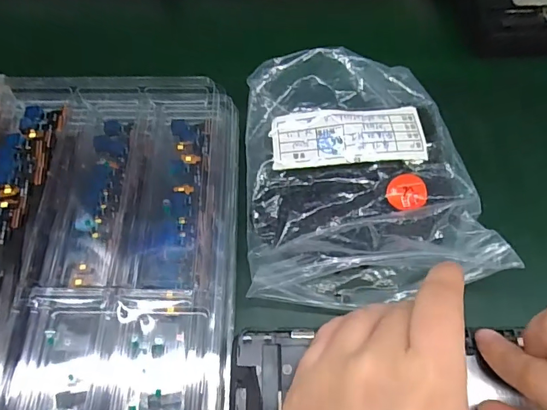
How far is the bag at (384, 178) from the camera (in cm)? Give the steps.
Endpoints: (248, 262), (522, 262)
True size ≈ 16.7 cm
Size in pixels = 522 - 248 = 274 px
Focal length ≈ 440 px
Depth = focal length × true size / size in pixels = 440 × 16.7 / 274 = 26.8 cm
